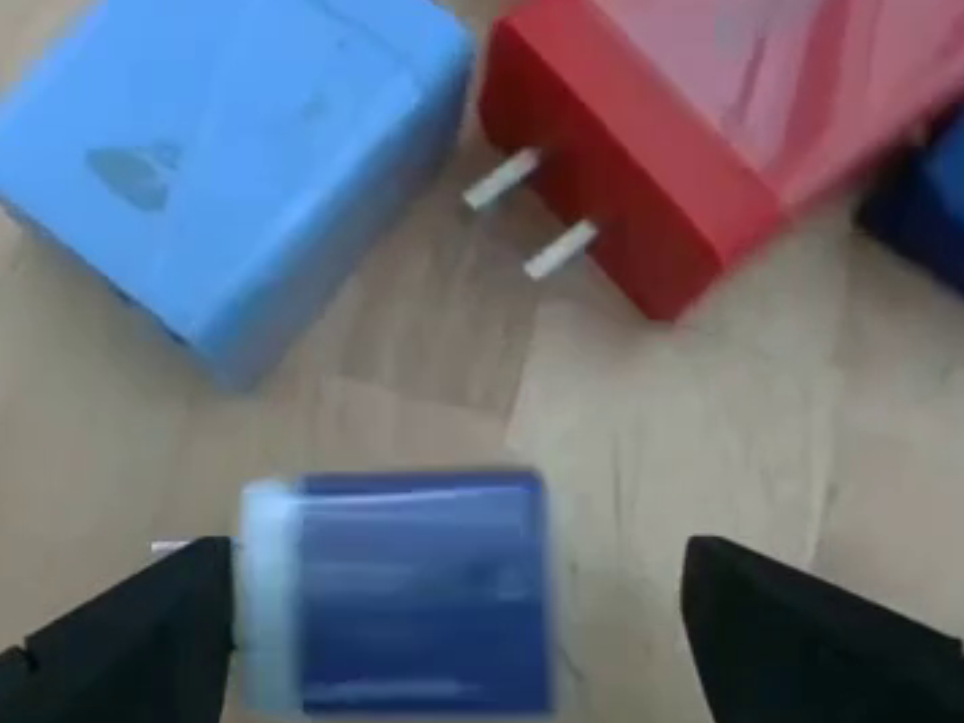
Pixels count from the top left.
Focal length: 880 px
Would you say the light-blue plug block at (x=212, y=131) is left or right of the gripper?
left
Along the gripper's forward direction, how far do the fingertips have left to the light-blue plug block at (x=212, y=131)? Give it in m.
about 0.016 m
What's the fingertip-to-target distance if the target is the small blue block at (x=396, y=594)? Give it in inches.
about 0.7 in
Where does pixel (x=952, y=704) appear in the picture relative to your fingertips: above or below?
below
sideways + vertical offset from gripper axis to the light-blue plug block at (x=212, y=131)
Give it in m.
left: 0.030 m and up: 0.051 m
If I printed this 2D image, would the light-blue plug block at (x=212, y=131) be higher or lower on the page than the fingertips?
higher
